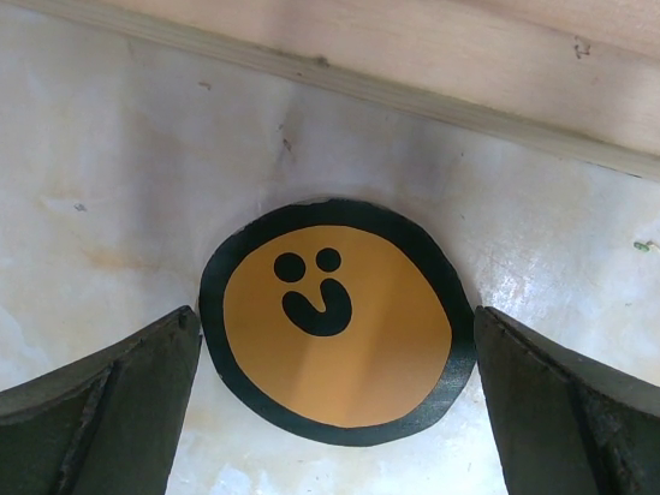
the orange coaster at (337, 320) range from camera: 14.9 cm
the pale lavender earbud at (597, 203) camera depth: pale lavender earbud not visible
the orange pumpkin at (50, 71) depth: no orange pumpkin in this image
